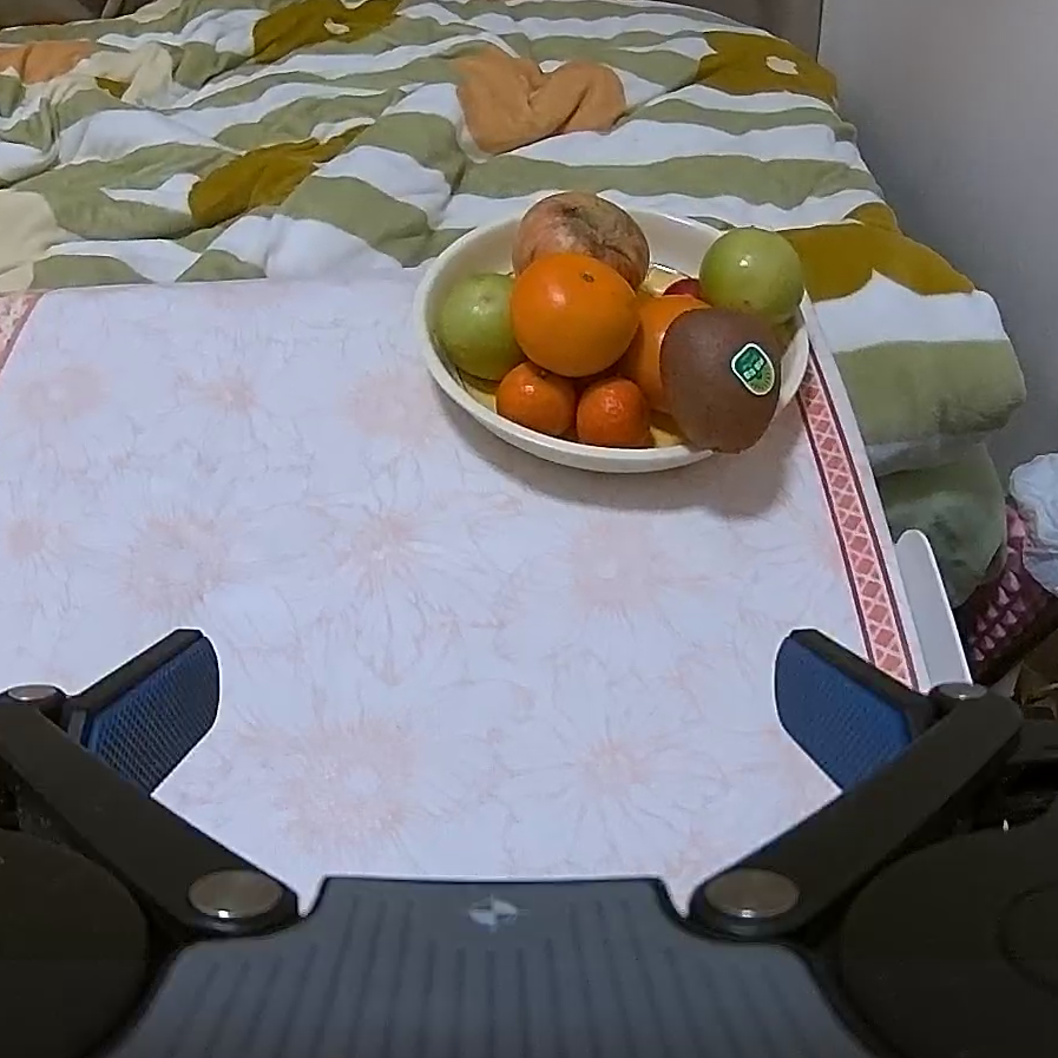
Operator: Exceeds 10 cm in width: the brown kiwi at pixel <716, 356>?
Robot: no
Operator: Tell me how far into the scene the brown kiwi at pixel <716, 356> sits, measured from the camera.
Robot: 14 in
